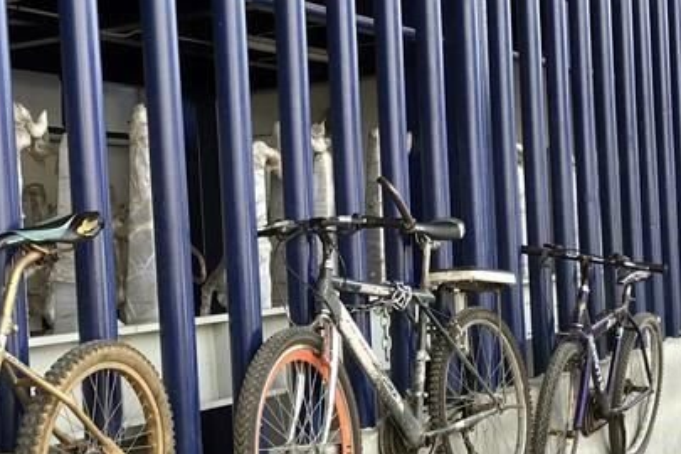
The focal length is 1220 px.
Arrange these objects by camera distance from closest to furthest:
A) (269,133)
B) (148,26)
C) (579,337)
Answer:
1. (148,26)
2. (579,337)
3. (269,133)

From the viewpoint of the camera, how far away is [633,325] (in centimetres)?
600

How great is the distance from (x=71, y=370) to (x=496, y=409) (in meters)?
2.27

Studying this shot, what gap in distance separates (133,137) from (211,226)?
5.36 m

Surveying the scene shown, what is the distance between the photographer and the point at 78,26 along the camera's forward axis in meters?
3.20

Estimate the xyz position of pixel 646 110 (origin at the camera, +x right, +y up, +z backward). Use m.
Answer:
(1.73, 0.66, -7.22)

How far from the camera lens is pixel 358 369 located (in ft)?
14.0

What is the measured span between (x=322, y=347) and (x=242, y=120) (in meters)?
0.74

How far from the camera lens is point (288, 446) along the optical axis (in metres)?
3.58

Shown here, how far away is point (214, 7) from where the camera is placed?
3.83 m

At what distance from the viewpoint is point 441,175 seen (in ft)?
16.2

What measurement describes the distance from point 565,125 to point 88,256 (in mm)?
3474

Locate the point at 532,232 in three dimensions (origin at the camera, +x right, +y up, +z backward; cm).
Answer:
(90, -3, -589)

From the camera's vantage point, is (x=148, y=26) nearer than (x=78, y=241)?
No

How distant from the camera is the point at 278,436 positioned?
12.3ft

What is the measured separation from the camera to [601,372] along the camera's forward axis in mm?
5717

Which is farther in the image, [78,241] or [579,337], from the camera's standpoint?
[579,337]

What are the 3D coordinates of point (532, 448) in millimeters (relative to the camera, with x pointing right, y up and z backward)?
(763, -887, -4925)

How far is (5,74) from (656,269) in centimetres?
432

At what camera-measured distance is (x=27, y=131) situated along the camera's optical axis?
17.4 feet

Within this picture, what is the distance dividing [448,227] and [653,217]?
3383 mm

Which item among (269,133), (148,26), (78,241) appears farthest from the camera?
(269,133)
